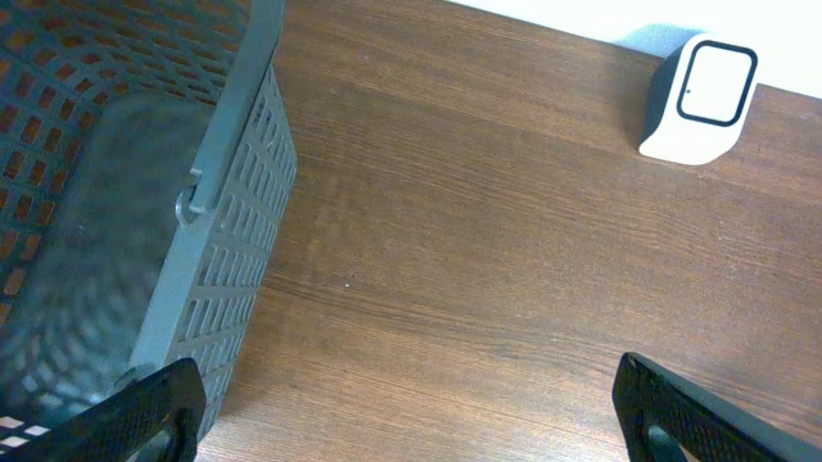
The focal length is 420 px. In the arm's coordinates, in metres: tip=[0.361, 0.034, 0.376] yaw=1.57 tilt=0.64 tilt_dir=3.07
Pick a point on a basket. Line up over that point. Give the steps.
Basket: at (220, 257)
Going straight down, the gripper lands at: (394, 324)
Gap right in the picture: about -0.123 m
Gap up in the picture: about 0.051 m
Picture right, in the arm's axes = (cos(yaw), sin(yaw)) = (cos(1.57), sin(1.57)) = (0.001, 1.000)
Picture up, in the arm's axes = (-sin(yaw), cos(yaw)) = (-1.000, 0.001)
Move = gap right * picture right + gap up * picture up = -0.123 * (0.001, 1.000) + 0.051 * (-1.000, 0.001) = (-0.051, -0.123) m
Target = tip + move = (0.361, 0.034) + (-0.051, -0.123) = (0.310, -0.089) m
Distance to move = sqrt((-0.051)^2 + (-0.123)^2) = 0.133 m
Lined up before moving (within 0.02 m)? 0.133 >= 0.02, so no
